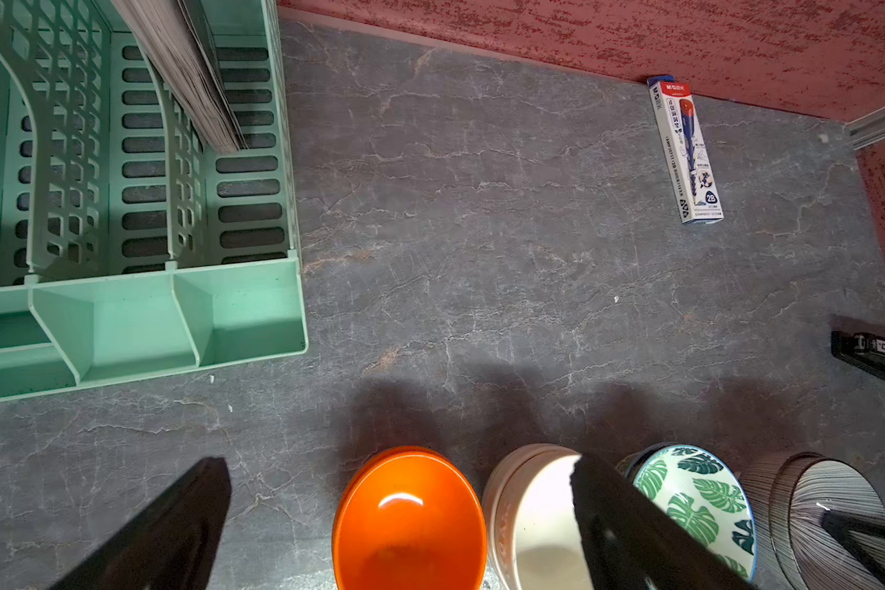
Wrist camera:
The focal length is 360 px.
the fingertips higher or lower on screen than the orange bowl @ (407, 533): Higher
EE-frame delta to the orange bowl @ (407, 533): Right: 1 centimeter, down: 23 centimeters and forward: 11 centimeters
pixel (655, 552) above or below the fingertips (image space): Below
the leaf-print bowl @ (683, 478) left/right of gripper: Right
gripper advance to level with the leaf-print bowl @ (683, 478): 16 centimeters
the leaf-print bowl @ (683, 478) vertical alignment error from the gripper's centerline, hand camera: Down: 23 centimeters
